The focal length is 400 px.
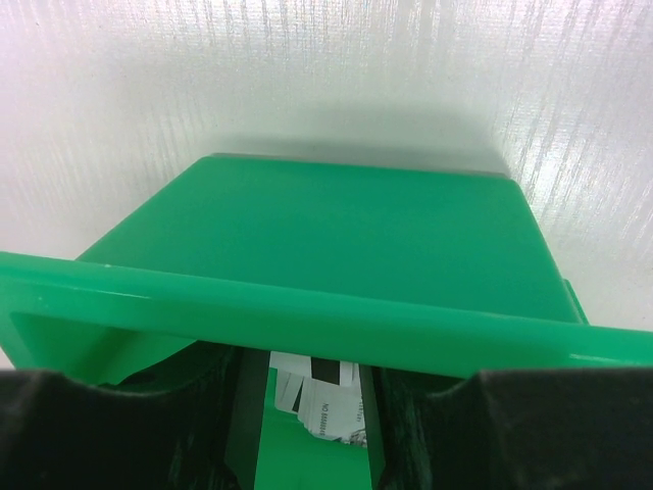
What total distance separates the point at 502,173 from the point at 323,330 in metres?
0.086

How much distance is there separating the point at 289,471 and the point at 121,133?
6.28 inches

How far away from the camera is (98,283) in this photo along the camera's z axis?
6.6 centimetres

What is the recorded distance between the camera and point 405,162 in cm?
12.5

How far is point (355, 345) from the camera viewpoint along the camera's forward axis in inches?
2.54

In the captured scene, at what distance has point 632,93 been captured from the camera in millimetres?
104

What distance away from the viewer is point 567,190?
0.120 meters

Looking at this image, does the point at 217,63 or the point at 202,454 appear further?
the point at 217,63

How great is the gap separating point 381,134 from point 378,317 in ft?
0.247

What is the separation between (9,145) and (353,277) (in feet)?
0.490

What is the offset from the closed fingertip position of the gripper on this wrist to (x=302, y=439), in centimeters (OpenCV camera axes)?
(-0.7, 7.6, 4.9)

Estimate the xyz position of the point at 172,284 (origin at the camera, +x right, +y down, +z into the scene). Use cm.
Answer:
(-2.6, 0.6, 6.5)

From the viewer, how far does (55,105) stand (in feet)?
0.445

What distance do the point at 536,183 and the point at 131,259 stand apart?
0.113 metres

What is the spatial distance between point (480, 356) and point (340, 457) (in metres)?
0.156

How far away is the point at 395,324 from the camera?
2.41 inches

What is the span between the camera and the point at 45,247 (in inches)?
6.88

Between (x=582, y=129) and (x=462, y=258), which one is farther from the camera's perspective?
(x=582, y=129)

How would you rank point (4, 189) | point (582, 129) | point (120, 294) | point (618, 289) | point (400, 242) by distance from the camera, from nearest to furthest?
point (120, 294) < point (400, 242) < point (582, 129) < point (618, 289) < point (4, 189)

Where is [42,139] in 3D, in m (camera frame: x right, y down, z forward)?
(-0.104, -0.039, 0.144)

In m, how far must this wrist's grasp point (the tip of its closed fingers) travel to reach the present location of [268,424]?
0.090

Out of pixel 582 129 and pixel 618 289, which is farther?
pixel 618 289

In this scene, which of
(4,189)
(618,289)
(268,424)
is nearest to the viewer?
(618,289)

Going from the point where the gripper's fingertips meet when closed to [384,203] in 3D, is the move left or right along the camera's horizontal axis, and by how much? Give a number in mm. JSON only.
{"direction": "right", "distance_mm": 20}

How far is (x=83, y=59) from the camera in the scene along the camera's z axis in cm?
12.5

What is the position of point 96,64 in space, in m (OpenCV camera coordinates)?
(-0.074, -0.058, 0.125)

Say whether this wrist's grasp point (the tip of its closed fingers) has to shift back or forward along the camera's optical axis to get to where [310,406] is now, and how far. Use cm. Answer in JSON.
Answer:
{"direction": "forward", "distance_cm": 3.4}
